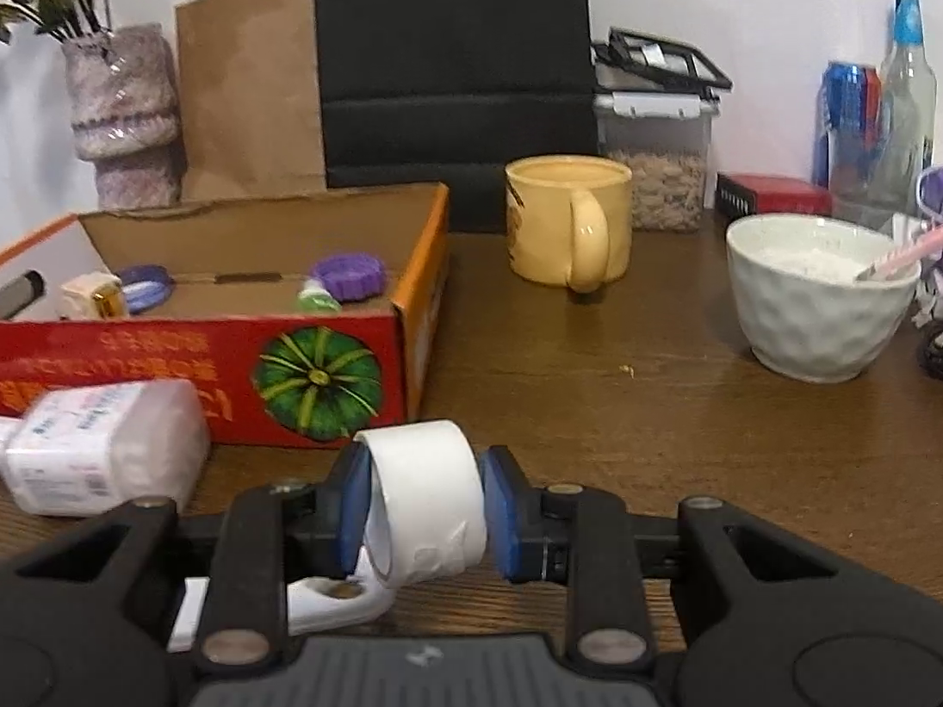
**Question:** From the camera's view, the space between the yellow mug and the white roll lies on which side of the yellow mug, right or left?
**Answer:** left

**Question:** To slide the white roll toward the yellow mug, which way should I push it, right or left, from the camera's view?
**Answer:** right

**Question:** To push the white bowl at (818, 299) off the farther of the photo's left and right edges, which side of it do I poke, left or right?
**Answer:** right

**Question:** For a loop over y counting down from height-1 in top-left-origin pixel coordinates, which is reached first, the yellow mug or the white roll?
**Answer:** the white roll

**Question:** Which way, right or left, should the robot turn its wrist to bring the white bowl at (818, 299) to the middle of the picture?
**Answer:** right

